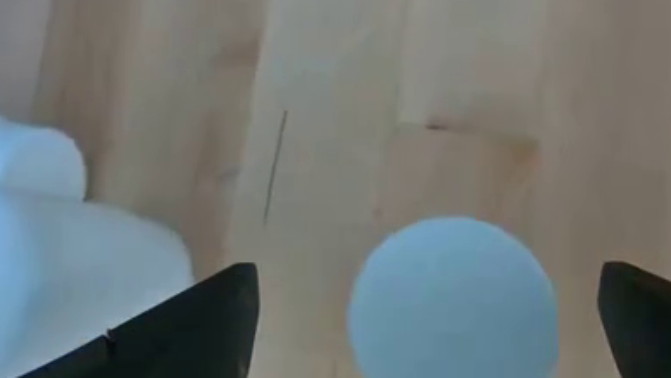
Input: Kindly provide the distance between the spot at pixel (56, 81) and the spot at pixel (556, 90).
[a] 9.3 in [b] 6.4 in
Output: b
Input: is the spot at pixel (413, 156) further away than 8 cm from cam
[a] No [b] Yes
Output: b
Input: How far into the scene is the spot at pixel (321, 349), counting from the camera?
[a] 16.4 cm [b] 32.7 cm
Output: a
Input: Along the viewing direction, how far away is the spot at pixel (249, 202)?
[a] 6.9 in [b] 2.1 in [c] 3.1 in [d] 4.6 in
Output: a
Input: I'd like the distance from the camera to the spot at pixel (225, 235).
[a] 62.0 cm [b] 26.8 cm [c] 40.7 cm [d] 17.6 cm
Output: d
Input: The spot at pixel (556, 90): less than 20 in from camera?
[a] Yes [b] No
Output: a
